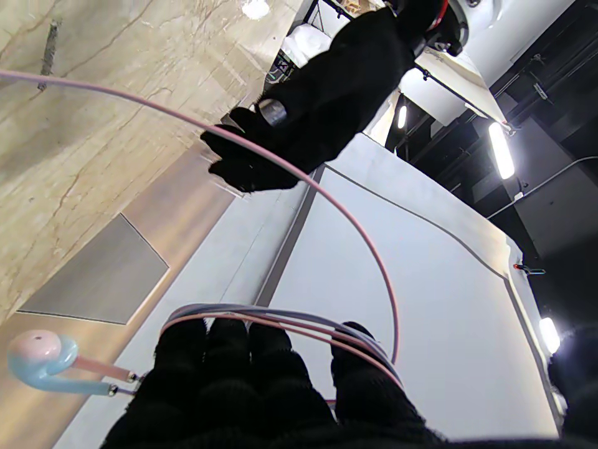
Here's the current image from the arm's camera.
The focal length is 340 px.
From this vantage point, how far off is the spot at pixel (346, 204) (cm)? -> 102
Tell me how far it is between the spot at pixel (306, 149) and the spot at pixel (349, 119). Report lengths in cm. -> 4
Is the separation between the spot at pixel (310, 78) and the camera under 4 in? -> No
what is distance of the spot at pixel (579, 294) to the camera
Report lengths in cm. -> 257
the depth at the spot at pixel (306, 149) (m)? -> 0.24
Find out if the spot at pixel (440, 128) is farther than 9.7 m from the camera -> No
